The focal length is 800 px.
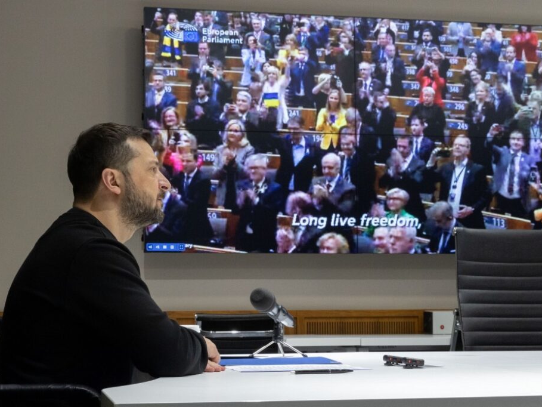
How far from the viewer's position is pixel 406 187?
16.4 feet

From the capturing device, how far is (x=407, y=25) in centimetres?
508

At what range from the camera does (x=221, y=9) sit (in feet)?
16.9

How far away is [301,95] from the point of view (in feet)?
16.2

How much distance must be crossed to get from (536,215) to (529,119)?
62cm

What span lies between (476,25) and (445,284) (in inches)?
66.8

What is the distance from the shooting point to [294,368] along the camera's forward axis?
1.97 metres

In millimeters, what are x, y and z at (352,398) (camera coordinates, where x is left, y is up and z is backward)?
(-137, -330, -1344)

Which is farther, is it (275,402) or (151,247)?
(151,247)

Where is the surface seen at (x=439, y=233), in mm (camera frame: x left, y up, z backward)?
(-1064, -190, -5004)

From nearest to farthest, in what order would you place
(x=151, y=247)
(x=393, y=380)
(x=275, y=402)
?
(x=275, y=402)
(x=393, y=380)
(x=151, y=247)

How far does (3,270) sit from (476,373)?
12.0ft

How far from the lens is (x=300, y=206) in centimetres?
491

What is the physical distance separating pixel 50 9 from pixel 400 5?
228 centimetres

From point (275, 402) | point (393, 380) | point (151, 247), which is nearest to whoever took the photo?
point (275, 402)

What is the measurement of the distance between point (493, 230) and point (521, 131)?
1639 mm

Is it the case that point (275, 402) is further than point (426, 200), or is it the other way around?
point (426, 200)

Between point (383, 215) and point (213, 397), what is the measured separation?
3698 millimetres

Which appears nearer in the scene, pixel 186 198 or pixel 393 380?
pixel 393 380

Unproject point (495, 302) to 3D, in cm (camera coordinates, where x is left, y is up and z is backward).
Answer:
(-101, -45, -357)

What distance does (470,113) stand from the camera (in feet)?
16.7

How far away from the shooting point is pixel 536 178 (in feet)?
16.7

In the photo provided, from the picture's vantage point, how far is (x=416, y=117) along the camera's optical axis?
504cm
